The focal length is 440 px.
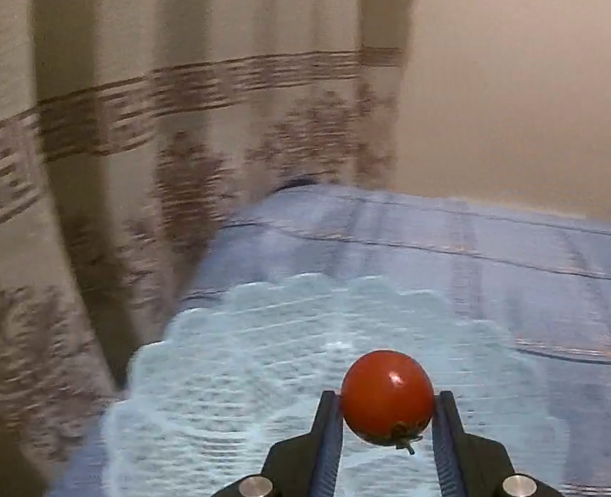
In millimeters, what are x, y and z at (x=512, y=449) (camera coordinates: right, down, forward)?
(102, 100, 183)

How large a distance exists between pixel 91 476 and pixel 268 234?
29.3cm

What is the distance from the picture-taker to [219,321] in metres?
0.261

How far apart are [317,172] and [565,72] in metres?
0.744

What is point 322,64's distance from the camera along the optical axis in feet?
2.247

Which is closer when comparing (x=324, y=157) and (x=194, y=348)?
(x=194, y=348)

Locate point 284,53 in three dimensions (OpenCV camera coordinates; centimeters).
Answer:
(-4.0, -28.6, 59.8)

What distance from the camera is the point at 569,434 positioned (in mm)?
220

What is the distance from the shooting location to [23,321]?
208mm

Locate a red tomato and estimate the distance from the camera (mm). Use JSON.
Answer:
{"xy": [387, 396], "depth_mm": 108}

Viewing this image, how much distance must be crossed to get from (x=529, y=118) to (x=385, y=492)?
43.18 inches

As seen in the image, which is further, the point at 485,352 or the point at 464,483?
the point at 485,352

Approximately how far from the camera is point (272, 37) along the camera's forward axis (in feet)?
1.874

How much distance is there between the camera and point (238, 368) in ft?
0.853

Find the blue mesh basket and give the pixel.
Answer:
(247, 371)

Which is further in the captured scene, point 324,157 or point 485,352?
point 324,157

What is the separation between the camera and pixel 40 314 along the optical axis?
21.9cm

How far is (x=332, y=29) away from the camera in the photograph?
671 mm

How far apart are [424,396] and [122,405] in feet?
0.507
